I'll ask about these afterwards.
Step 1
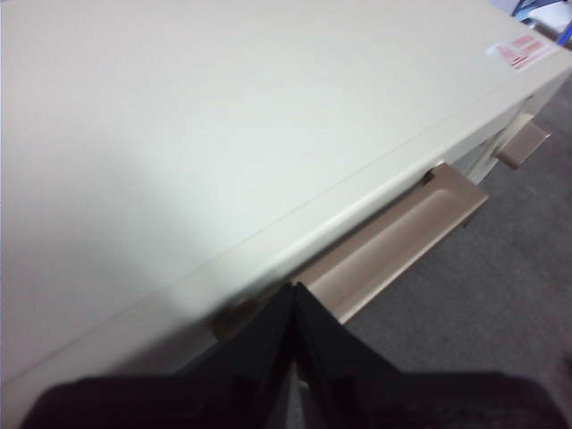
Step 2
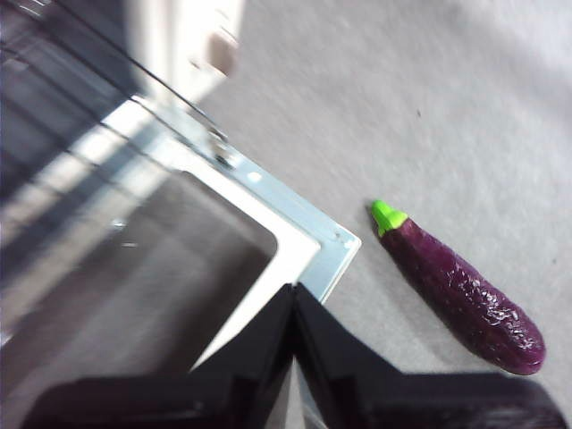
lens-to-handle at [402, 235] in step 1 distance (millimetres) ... 167
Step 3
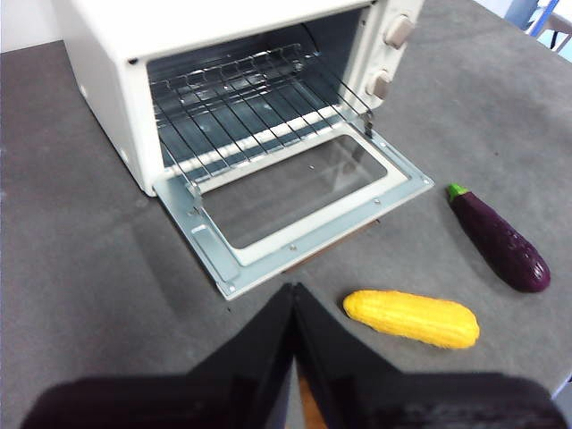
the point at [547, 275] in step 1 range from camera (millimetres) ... 415
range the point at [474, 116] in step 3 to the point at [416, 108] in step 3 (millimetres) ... 96
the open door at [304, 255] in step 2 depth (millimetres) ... 263
